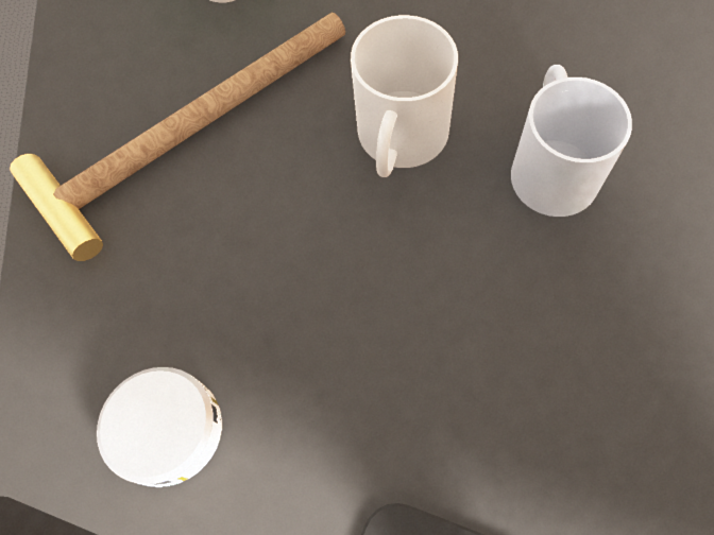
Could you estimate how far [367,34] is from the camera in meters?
0.54

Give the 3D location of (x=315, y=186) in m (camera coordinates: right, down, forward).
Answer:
(-0.038, -0.074, 0.601)

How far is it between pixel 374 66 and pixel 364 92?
72 mm

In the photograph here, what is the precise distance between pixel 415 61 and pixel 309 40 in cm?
11.4

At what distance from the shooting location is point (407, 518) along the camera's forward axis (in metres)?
0.48

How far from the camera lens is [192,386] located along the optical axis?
50.0 centimetres

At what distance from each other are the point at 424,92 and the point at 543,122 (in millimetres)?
120

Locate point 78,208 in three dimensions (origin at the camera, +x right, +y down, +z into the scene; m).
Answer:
(-0.245, -0.052, 0.594)

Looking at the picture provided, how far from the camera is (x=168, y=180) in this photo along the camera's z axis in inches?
24.06

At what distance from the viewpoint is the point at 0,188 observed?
1549mm

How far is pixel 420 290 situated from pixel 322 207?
0.385 feet

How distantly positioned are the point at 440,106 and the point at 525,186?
102 mm

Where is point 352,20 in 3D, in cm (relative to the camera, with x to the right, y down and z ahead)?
(-0.5, -25.3, 67.3)

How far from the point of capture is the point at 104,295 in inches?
22.47

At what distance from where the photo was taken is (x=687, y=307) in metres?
0.54

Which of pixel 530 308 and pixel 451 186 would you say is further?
pixel 451 186

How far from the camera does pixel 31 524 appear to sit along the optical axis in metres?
0.34

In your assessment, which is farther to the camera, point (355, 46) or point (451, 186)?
point (451, 186)

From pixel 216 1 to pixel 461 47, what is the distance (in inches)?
10.20

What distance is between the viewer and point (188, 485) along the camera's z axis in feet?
1.66
